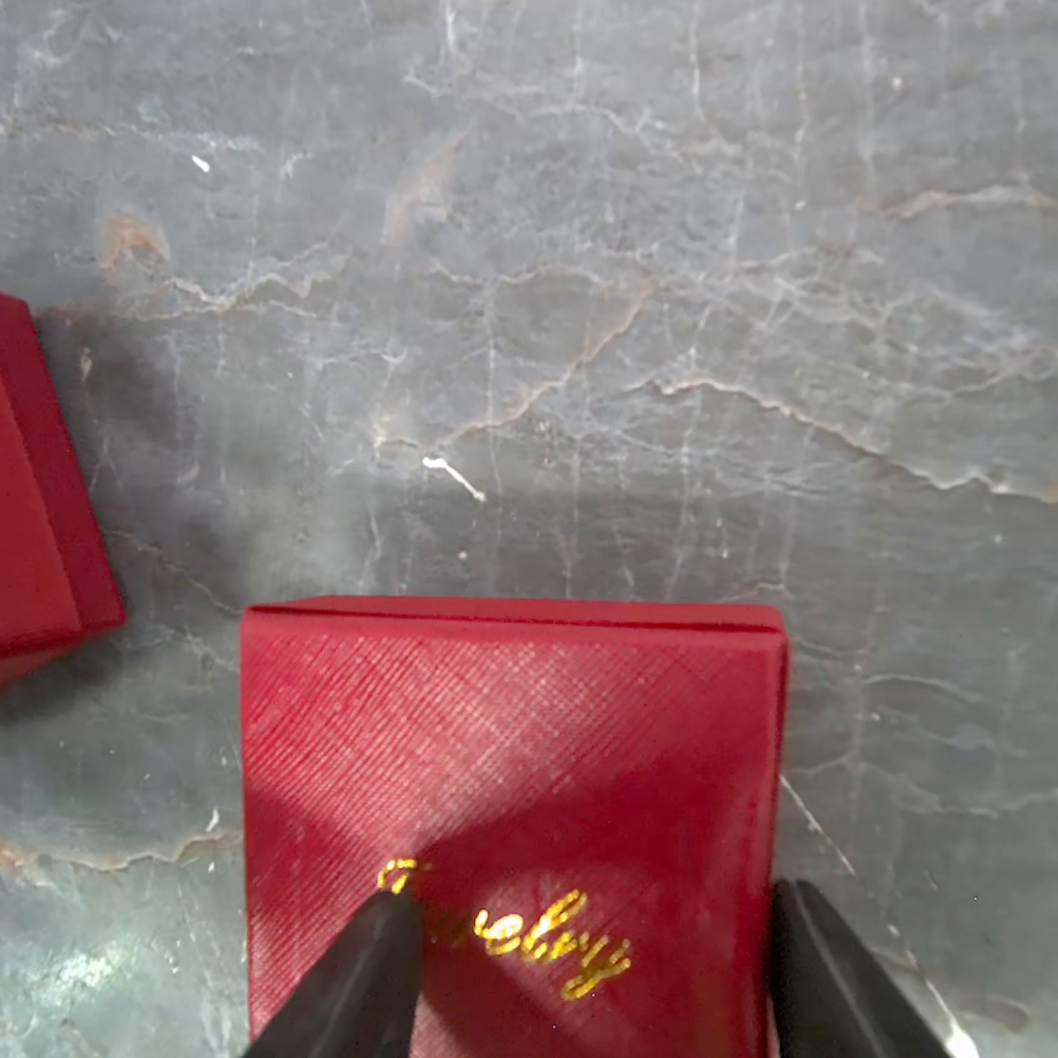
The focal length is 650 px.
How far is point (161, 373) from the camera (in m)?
0.150
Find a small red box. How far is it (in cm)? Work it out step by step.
Pixel: (523, 756)
Edges: (246, 861), (769, 870)
Apparent size = sqrt((769 - 246)**2 + (870 - 861)**2) = 523 px
True size ~ 7.5 cm
Distance = focal length * true size / apparent size = 650 * 7.5 / 523 = 9.3 cm
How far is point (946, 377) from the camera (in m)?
0.107
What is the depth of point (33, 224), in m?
0.159
